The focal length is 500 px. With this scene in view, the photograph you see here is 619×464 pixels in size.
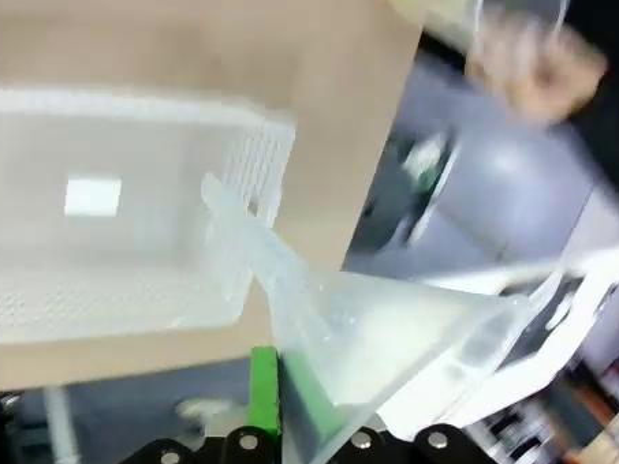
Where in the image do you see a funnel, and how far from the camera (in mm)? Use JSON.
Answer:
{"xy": [375, 333], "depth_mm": 130}

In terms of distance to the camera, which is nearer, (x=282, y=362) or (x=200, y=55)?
(x=282, y=362)

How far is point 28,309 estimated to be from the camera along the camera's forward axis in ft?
1.326

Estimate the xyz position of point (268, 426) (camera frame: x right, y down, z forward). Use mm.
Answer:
(-9, 45, 108)

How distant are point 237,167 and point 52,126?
7.29 inches

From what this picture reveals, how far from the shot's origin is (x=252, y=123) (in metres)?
0.400

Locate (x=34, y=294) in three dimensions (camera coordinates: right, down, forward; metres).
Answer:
(-0.263, 0.058, 0.424)

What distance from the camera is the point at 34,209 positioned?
40.0cm

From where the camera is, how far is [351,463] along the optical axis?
0.095 m

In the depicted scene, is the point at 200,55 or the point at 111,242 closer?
the point at 200,55

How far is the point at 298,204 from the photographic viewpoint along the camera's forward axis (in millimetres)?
558

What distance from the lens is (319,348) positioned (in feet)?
0.435

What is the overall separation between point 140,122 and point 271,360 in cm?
33.8

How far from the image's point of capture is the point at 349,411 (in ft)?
0.361

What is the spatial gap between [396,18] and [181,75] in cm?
23.8

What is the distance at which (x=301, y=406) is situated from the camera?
120 millimetres

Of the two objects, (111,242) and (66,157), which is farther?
(111,242)

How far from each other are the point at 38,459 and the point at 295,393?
73.14 inches
